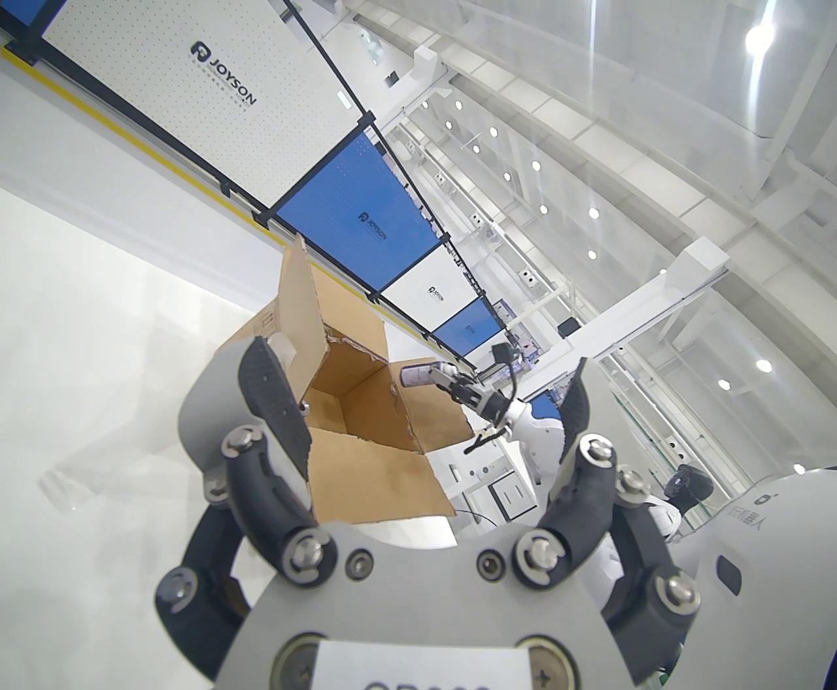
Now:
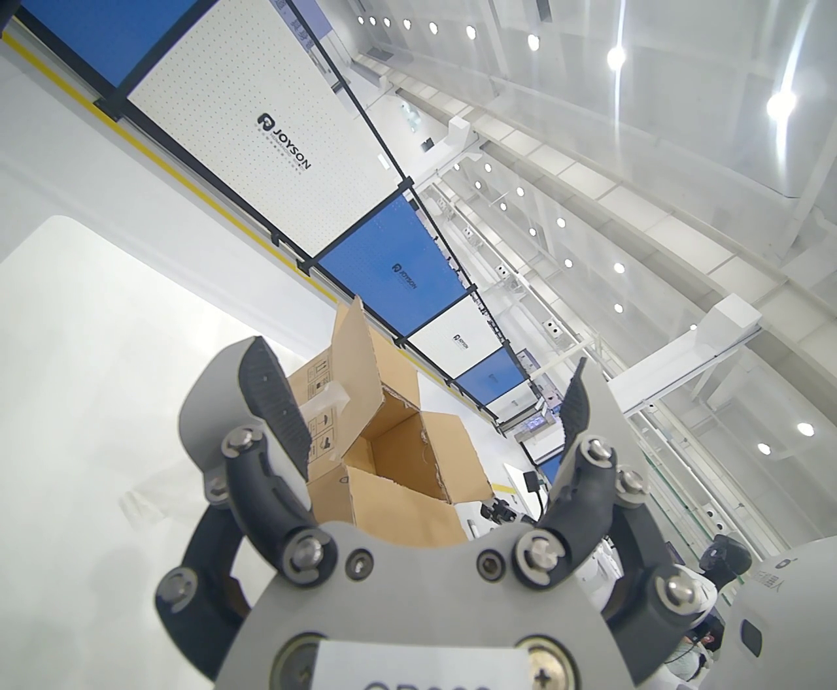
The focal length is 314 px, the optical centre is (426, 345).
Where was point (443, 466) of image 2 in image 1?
[413, 417]
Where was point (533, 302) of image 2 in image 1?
[508, 252]
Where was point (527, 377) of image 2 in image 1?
[503, 327]
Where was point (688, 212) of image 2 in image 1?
[663, 152]
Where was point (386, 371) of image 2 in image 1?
[347, 323]
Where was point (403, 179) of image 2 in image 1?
[363, 114]
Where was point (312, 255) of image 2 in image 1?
[269, 205]
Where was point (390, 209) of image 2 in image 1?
[352, 151]
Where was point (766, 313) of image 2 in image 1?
[733, 255]
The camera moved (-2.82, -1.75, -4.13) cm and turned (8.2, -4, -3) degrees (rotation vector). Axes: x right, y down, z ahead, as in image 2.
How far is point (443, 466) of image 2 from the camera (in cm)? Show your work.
Match in image 1: (413, 417)
Lens distortion: small
With the camera's turn undone = (413, 417) rotated by (-8.2, 4, 3) degrees = (430, 466)
Shift in x = 430 - 443 = -13 px
Pixels from centre = 430 - 426 = 4 px
Depth = (focal length × move right - pixels from centre × move ahead) / shift = (314 × (-2.82) - 4 × (-4.13)) / (-13) = (-885.48 - (-16.52)) / (-13) = -868.96 / (-13) = 66.8 cm
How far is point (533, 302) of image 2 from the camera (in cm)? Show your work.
Match in image 1: (508, 252)
Lens distortion: small
With the camera's turn undone = (508, 252) rotated by (-8.2, 4, 3) degrees = (533, 303)
Shift in y = 303 - 302 = 1 px, too small to triangulate
Depth by eye ≈ 926.9 cm
